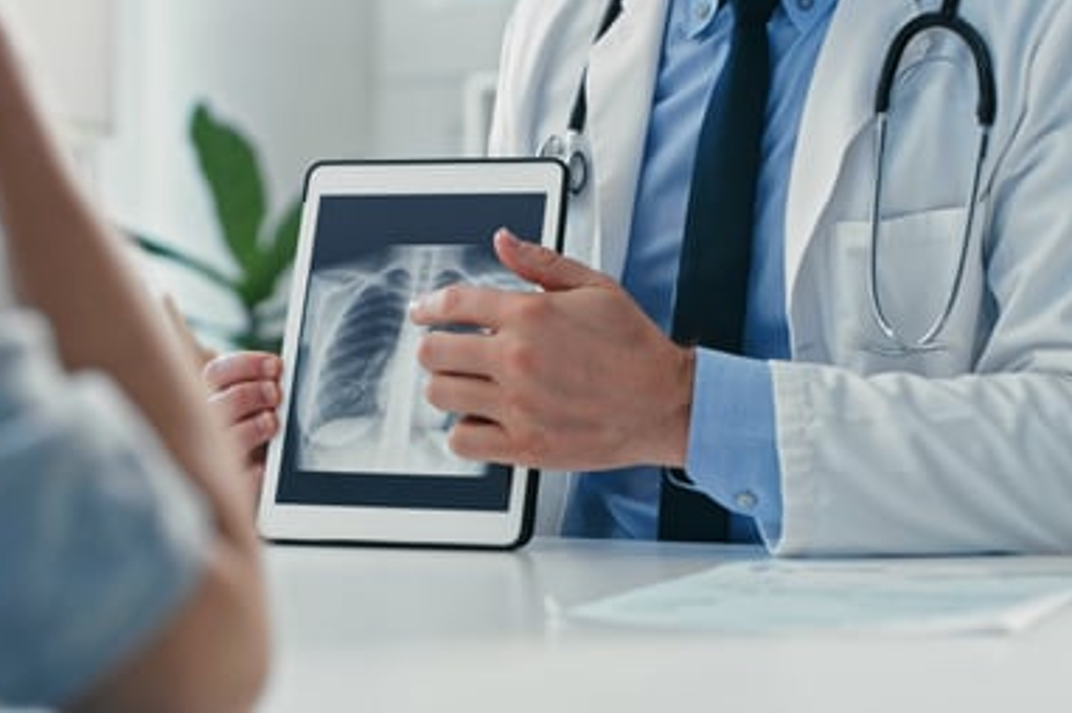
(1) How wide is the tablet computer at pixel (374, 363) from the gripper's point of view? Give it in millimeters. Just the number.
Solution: 171
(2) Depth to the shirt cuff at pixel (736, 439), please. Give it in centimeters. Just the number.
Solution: 168.3
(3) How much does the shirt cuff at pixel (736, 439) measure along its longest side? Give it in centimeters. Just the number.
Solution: 11.3
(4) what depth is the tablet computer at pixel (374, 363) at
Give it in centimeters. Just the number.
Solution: 172.2
